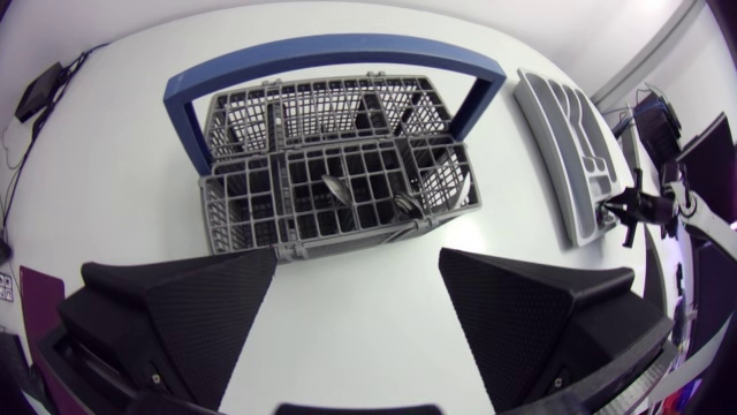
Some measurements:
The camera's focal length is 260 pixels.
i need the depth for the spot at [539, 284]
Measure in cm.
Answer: About 4.7 centimeters
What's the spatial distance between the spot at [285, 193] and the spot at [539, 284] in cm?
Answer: About 16.5 centimeters
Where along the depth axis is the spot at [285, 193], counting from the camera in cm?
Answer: About 18.1 centimeters
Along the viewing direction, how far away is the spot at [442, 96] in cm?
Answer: About 40.8 centimeters
